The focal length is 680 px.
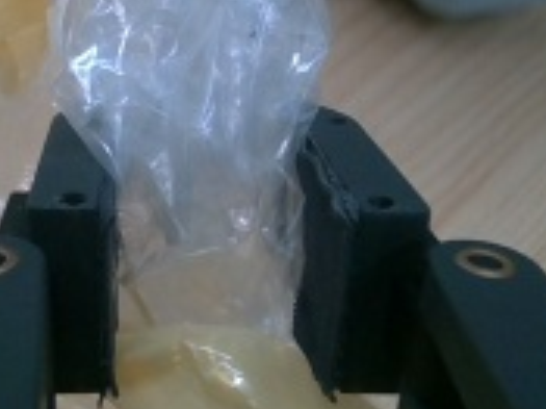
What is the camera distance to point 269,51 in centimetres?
10.1

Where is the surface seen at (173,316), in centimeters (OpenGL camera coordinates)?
(-1.5, -1.6, -9.9)

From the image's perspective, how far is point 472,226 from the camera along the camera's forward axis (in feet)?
0.755

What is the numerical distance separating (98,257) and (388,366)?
4.1 centimetres

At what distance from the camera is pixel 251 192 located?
0.099 m

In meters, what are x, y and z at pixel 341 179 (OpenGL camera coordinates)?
(0.008, 0.003, -0.091)

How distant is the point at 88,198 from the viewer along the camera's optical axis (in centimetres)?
8.0

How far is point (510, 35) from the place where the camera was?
0.937 feet

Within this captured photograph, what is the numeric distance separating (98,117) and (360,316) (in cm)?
4.4

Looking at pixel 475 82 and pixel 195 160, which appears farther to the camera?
pixel 475 82

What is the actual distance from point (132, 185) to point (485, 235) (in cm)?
16.1

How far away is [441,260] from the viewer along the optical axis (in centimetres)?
8.2

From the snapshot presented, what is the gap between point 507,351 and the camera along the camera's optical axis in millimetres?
68

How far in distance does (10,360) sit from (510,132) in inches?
8.97

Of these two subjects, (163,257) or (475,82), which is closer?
(163,257)

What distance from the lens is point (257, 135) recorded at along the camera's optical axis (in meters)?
0.099

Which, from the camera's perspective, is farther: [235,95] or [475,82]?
[475,82]
